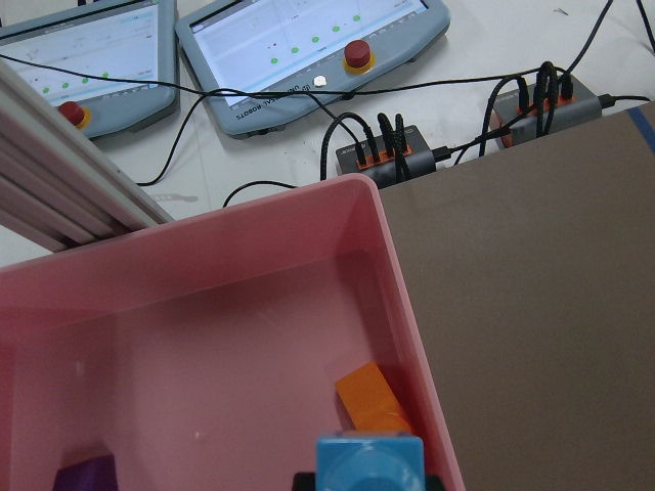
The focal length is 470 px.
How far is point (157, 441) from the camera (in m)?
0.344
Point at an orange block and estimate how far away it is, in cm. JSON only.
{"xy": [374, 408], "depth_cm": 29.3}
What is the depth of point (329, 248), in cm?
36.1
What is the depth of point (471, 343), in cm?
33.6
